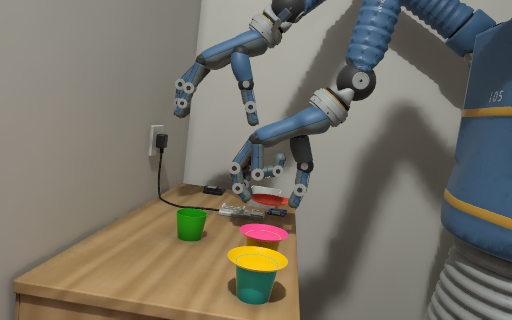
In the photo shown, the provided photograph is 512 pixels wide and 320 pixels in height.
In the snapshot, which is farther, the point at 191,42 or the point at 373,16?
the point at 191,42

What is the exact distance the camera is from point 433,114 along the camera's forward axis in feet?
4.21

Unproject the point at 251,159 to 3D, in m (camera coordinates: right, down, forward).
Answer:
(-0.010, -0.001, 0.791)

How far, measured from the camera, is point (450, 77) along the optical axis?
126.5 centimetres

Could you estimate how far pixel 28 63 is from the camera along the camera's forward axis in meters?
0.51

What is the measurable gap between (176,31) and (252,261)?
2.604 ft

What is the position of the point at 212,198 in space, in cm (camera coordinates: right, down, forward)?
(-13.6, 12.1, 115.4)

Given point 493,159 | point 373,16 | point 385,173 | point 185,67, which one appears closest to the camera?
point 373,16

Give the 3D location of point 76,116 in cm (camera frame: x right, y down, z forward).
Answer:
(-31.4, -7.6, 64.5)

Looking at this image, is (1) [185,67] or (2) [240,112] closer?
(1) [185,67]

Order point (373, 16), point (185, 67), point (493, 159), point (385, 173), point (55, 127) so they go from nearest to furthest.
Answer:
point (55, 127) → point (373, 16) → point (493, 159) → point (185, 67) → point (385, 173)

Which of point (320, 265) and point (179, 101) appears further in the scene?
point (320, 265)

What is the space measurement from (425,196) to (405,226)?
0.13 m

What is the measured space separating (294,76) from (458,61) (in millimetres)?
558

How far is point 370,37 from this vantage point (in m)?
0.73

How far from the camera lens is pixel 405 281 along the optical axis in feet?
4.45

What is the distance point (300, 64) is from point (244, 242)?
2.462ft

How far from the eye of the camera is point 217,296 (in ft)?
1.80

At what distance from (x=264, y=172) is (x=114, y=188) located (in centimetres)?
34.2

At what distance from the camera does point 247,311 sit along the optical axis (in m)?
0.52

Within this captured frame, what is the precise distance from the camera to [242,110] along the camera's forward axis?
4.412 ft

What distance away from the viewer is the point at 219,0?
1310 millimetres

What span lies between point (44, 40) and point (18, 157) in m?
0.17
